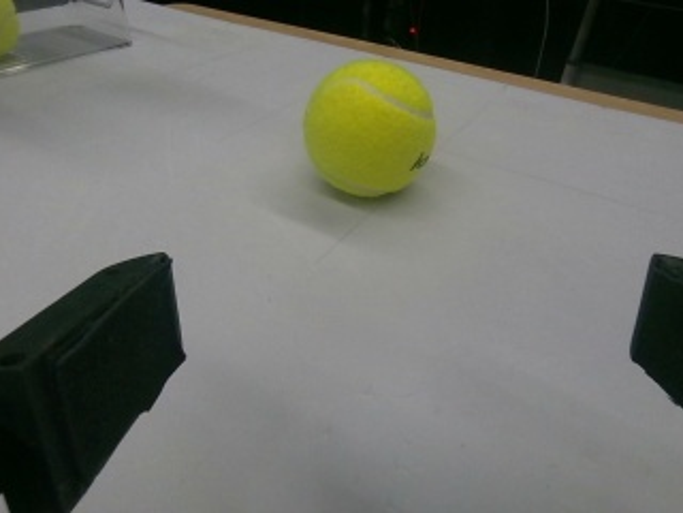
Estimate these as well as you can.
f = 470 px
Input: So how far away from us is the spot at 408,338 in this picture? Tell me briefly.
Output: Looks like 17.4 cm.
Input: So how far away from us is the spot at 316,71 in this picture? Tell me briefly.
Output: Looks like 40.1 cm.
Input: So how far away from us is the spot at 489,195 in this picture? Tell me briefly.
Output: Looks like 25.4 cm.
Input: So how far away from us is the spot at 470,135 in this picture? Tell me briefly.
Output: Looks like 31.2 cm.
Input: So how far away from us is the spot at 408,129 in this picture? Tell me briefly.
Output: Looks like 20.8 cm.
Input: So how far away from us is the spot at 154,293 in this picture? Tell me briefly.
Output: Looks like 8.0 cm.
Input: Need depth of the spot at 519,43 from the camera. Tell me briefly.
Output: Depth: 149.1 cm.
